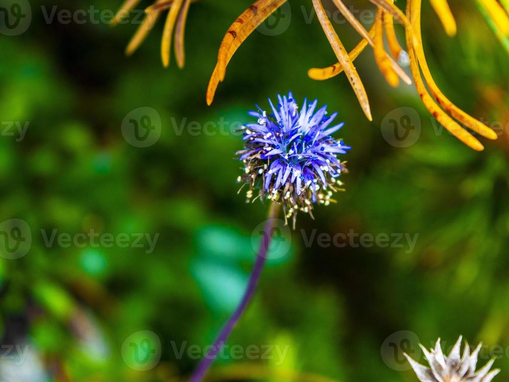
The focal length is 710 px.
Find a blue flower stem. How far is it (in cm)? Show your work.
Pixel: (245, 296)
Edges: (199, 381), (280, 204)
Size in pixels = √((280 − 199)² + (381 − 204)²) = 195 px
Physical size ≈ 3.5 cm
Distance = focal length × physical size / size in pixels = 710 × 3.5 / 195 = 12.7 cm
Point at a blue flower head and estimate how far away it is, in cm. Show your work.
Pixel: (292, 155)
Edges: (284, 97), (302, 211)
Size in pixels = √((302 − 284)² + (211 − 97)²) = 115 px
Physical size ≈ 1.9 cm
Distance = focal length × physical size / size in pixels = 710 × 1.9 / 115 = 11.7 cm
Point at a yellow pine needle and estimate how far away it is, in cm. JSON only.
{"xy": [417, 44], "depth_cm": 11.3}
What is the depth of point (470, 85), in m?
0.184
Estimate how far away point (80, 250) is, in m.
0.179
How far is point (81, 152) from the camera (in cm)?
18.4
